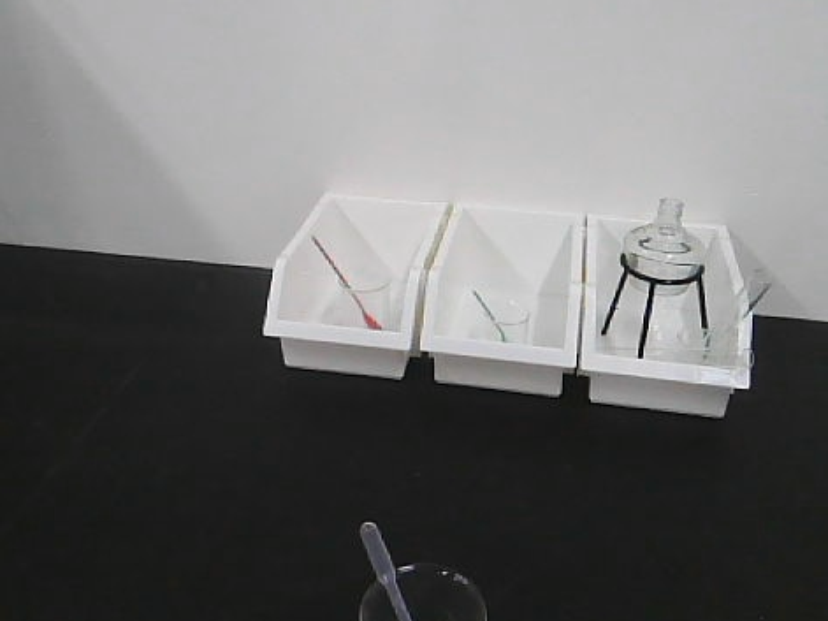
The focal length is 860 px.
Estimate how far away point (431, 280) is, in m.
0.885
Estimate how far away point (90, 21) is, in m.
1.043
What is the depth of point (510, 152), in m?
1.003
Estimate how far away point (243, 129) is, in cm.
105.3
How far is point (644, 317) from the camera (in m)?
1.006
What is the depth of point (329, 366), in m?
0.910
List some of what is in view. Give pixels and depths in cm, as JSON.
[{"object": "black wire tripod stand", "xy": [644, 326], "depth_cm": 98.3}, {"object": "glass flask", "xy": [667, 252], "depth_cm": 84.7}, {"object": "red stirring rod", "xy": [371, 322], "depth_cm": 99.2}]
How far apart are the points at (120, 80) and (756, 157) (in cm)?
75.7
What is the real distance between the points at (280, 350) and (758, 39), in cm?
60.1
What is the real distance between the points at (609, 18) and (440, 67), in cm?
19.1
